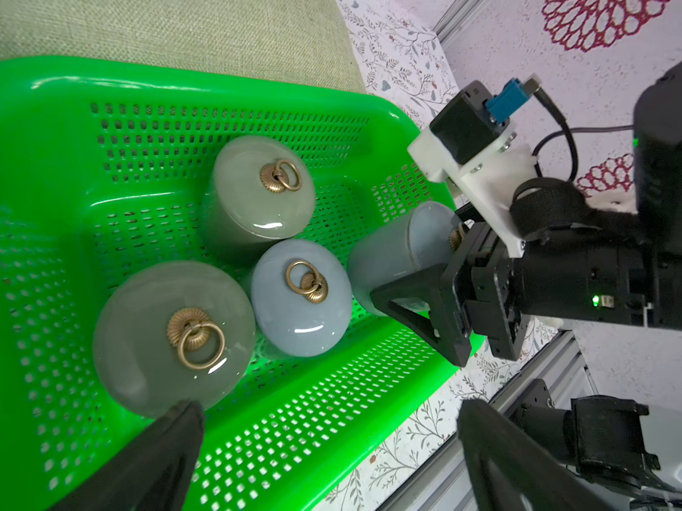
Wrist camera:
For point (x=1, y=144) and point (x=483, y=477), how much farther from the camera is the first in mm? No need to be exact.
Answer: 62
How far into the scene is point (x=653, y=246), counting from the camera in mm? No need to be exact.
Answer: 143
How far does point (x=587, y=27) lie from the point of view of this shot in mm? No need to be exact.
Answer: 545
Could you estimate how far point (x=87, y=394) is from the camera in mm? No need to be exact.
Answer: 167
